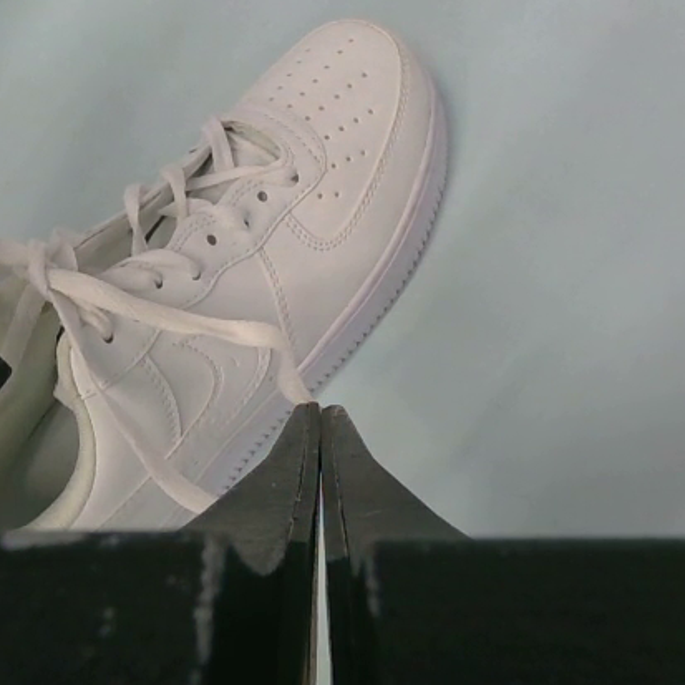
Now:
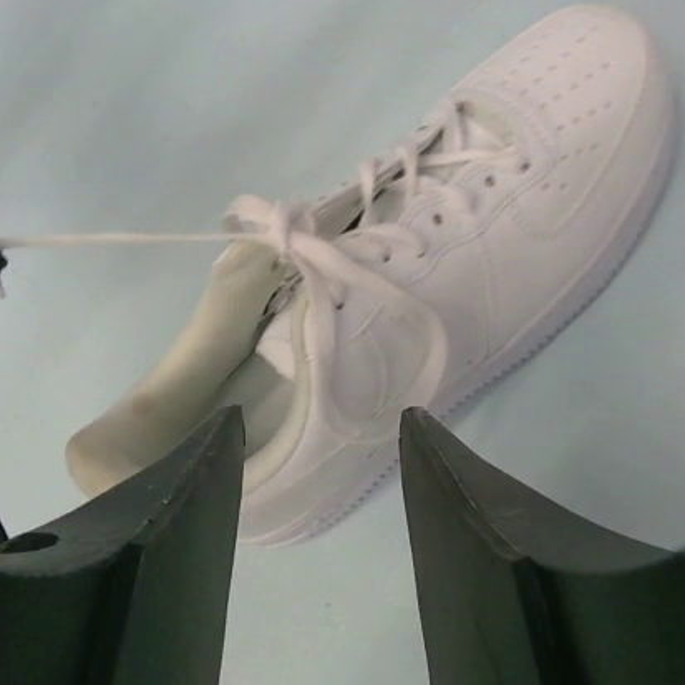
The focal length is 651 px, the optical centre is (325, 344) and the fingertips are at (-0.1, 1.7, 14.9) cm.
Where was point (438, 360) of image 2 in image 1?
[234, 378]
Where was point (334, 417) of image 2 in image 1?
[125, 454]
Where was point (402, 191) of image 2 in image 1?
[174, 215]
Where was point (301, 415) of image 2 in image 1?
[89, 456]
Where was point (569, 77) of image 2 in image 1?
[331, 88]
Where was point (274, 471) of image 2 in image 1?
[71, 519]
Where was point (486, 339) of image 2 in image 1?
[286, 350]
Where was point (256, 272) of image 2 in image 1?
[26, 315]
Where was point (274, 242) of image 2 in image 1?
[35, 282]
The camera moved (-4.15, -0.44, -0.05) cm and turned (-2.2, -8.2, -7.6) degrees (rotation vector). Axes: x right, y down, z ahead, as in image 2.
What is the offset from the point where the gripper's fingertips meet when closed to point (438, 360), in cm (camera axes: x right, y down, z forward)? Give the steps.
In image 1: (234, 378)
Lens distortion: small
With the camera's turn undone = (234, 378) rotated by (2.2, 8.2, 7.6) degrees = (326, 347)
Disparity in x = 326 - 438 = -112 px
Pixels from centre = 326 - 325 = 1 px
Depth = (focal length * move right - pixels from centre * move ahead) / disparity = (651 * (-4.15) - 1 * (-0.05)) / (-112) = (-2701.65 - (-0.05)) / (-112) = -2701.6 / (-112) = 24.1 cm
Right of the camera = (x - centre x) * depth / focal length = (438 - 325) * 24.1 / 651 = 4.2 cm
Down from the camera = (y - centre y) * depth / focal length = (360 - 344) * 24.1 / 651 = 0.6 cm
From the fingertips = (right, down, depth) - fingertips = (4.2, 0.6, 24.1) - (-0.1, 1.7, 14.9) = (4.3, -1.1, 9.2) cm
Between the fingers? no
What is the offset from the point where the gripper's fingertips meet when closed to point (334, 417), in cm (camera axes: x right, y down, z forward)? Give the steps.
In image 1: (125, 454)
Lens distortion: small
With the camera's turn undone = (125, 454) rotated by (2.2, 8.2, 7.6) degrees = (213, 405)
Disparity in x = 213 - 334 = -121 px
Pixels from centre = 213 - 325 = -112 px
Depth = (focal length * move right - pixels from centre * move ahead) / disparity = (651 * (-4.15) - (-112) * (-0.05)) / (-121) = (-2701.65 - 5.6) / (-121) = -2707.25 / (-121) = 22.4 cm
Right of the camera = (x - centre x) * depth / focal length = (334 - 325) * 22.4 / 651 = 0.3 cm
Down from the camera = (y - centre y) * depth / focal length = (417 - 344) * 22.4 / 651 = 2.5 cm
From the fingertips = (right, down, depth) - fingertips = (0.3, 2.5, 22.4) - (-0.1, 1.7, 14.9) = (0.4, 0.8, 7.5) cm
Between the fingers? no
